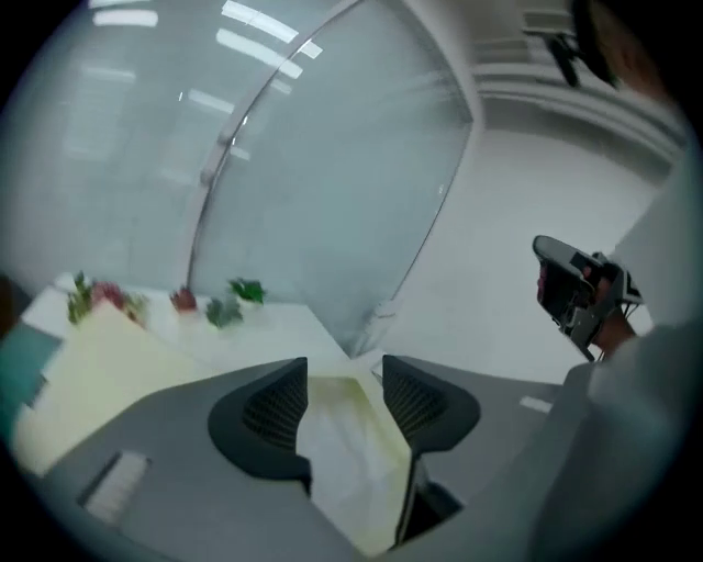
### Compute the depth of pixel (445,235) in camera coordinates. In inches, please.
42.3 in

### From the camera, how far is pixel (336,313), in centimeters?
83.1 cm

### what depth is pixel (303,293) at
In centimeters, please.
64.8 cm

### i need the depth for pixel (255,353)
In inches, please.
12.2 in

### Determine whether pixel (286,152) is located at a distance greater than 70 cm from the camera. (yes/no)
no

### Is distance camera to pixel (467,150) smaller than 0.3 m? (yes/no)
no

